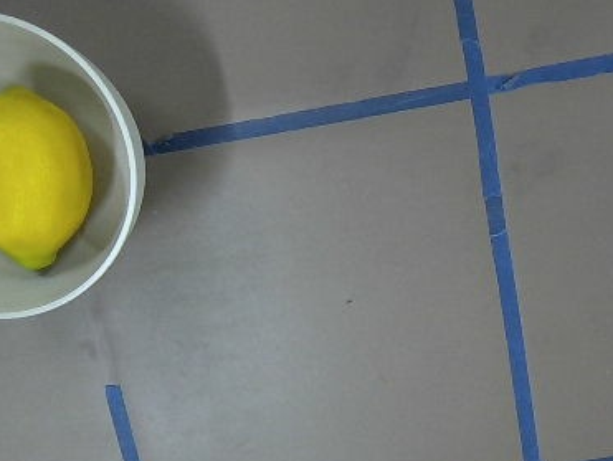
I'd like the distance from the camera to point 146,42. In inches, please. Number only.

17.5

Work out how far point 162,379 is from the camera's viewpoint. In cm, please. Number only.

48.2

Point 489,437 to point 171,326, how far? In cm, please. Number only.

20.6

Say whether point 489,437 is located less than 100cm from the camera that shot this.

Yes.

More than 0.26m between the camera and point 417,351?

Yes.

